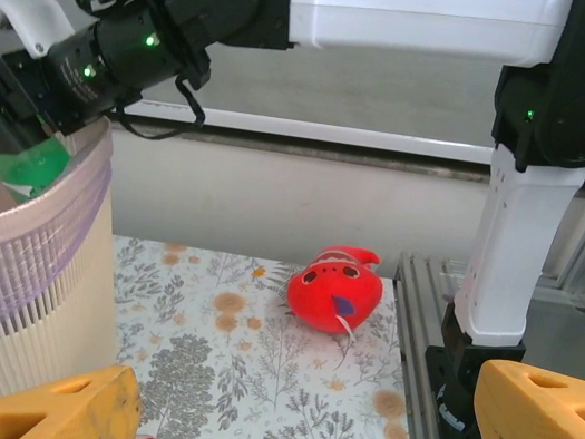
(1) How far must you still advance to be level with the bin at (12, 279)? Roughly is fine. Spell it out.
Solution: eighteen centimetres
(2) What's the lateral misalignment of the bin at (12, 279) relative to the jaws? Roughly is fine. Spell it out.
Solution: left by twenty centimetres
